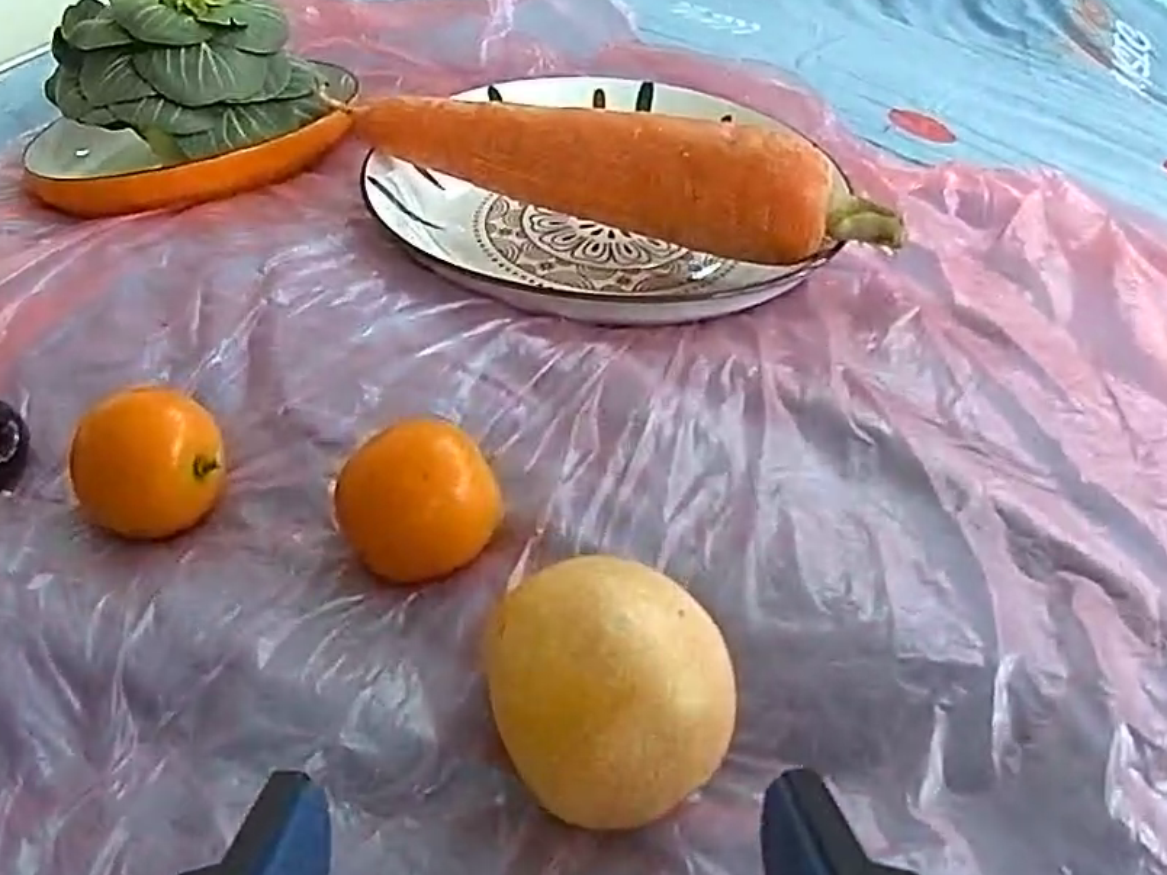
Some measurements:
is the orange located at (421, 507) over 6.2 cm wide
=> no
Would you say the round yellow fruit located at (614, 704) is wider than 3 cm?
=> yes
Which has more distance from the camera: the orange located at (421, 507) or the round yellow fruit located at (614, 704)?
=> the orange
